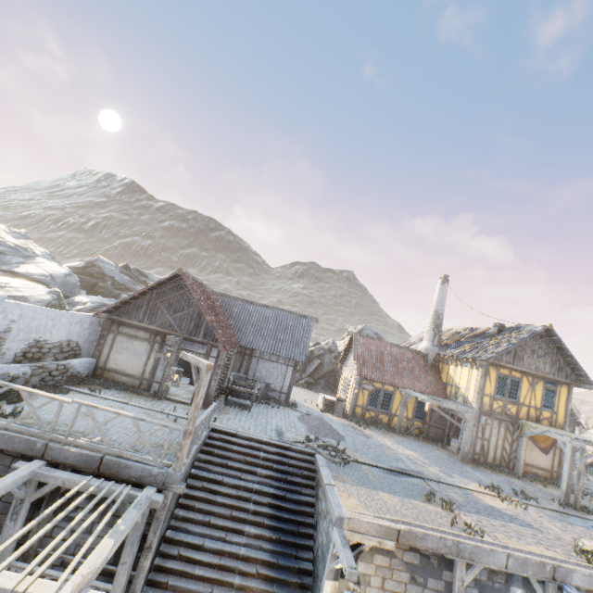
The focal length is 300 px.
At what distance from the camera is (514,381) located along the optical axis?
17.9 metres

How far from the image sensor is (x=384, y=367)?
2106 cm

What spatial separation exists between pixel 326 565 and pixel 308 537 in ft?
6.41

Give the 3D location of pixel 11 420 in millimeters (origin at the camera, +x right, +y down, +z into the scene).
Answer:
(-8123, 3527, 8453)

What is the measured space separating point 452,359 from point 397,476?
1100 centimetres

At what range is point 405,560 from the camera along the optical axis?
8.21m

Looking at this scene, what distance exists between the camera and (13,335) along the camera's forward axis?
33.9ft

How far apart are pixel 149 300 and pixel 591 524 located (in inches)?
846

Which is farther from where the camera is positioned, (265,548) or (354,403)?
(354,403)

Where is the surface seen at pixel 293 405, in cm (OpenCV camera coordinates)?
(-21, 700, 1906)

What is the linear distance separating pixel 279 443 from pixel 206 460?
2893 mm

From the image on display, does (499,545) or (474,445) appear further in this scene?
(474,445)

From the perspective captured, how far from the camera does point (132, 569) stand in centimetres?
744

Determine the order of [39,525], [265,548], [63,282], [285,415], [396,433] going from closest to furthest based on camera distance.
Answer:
[39,525]
[265,548]
[285,415]
[396,433]
[63,282]

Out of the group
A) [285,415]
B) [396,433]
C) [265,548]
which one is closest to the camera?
[265,548]

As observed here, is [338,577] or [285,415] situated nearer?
[338,577]

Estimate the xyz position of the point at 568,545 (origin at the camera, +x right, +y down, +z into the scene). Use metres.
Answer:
(9.11, 8.33, 9.93)

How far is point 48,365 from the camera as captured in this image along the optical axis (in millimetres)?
11445

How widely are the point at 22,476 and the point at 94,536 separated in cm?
263

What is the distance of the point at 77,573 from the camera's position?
476cm

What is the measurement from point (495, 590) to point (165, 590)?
902 cm

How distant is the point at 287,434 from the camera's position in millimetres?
13594

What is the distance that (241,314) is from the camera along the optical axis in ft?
67.5
